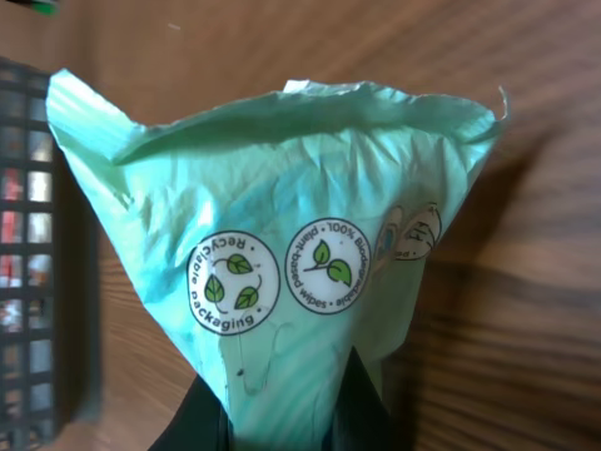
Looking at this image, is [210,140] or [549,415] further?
[549,415]

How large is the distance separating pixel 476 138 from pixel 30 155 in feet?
1.215

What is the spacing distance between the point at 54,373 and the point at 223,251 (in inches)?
14.01

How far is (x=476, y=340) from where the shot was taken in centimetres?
11.3

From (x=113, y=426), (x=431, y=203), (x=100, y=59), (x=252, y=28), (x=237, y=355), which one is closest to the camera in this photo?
(x=237, y=355)

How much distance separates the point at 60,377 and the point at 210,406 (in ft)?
1.149

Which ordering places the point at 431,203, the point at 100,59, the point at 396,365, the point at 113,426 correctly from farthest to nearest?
the point at 100,59, the point at 113,426, the point at 396,365, the point at 431,203

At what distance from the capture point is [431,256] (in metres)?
0.123

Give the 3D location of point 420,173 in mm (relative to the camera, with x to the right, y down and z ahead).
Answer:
(24, -10, 83)

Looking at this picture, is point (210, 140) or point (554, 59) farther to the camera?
point (554, 59)

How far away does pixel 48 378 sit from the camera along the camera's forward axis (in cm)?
32.9

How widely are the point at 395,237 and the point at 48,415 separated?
1.227 ft

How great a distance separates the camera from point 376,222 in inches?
2.83

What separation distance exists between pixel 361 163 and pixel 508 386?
7.4 cm

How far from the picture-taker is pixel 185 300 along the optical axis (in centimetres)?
6.7

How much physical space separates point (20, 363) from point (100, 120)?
1.101 feet

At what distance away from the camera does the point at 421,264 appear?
0.098 meters

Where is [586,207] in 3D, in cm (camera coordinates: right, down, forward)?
(6.4, -0.4, 9.5)

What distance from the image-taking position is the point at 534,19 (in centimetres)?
10.4

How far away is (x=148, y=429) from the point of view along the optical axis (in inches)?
11.18

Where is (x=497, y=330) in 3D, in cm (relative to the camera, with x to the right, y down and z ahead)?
(5.1, 2.7, 10.9)

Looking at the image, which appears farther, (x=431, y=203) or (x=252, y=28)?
(x=252, y=28)

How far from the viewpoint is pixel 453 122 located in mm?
86
